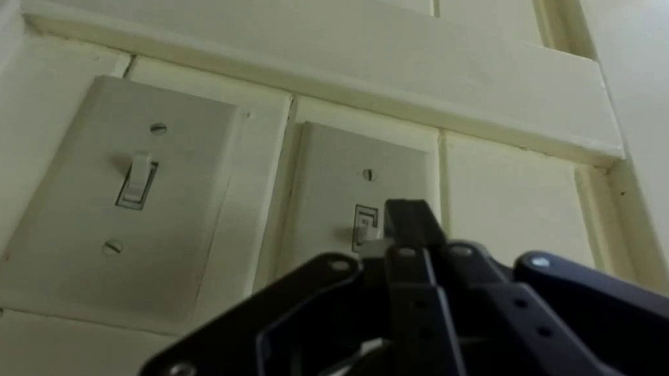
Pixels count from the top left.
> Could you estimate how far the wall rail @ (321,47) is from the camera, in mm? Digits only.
252
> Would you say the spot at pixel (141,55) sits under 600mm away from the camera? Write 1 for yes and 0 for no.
1
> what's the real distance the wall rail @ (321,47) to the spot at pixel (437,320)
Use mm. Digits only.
190
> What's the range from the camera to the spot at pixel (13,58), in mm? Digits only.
216
